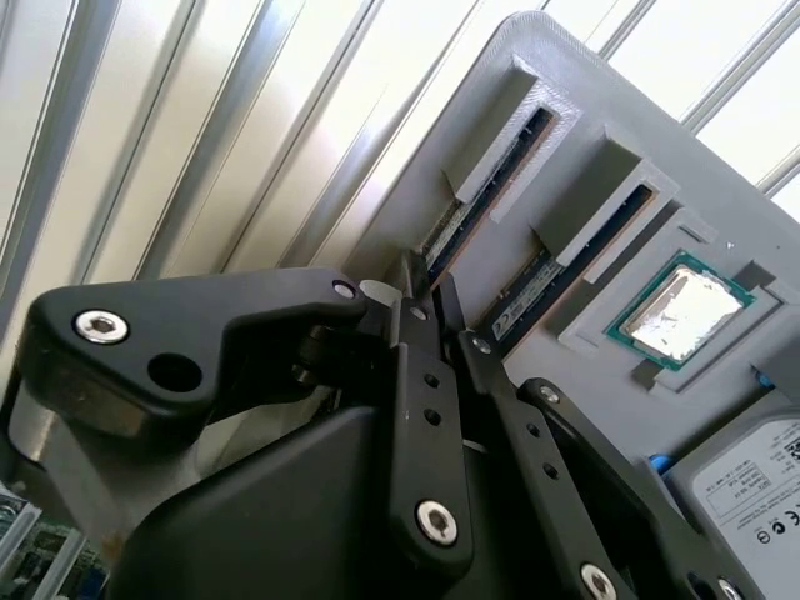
Q: How wide is the square silver processor chip seen at [690, 306] where the fingers would close on it?
A: approx. 3.3cm
Q: the depth at the square silver processor chip seen at [690, 306]?
A: approx. 16.6cm
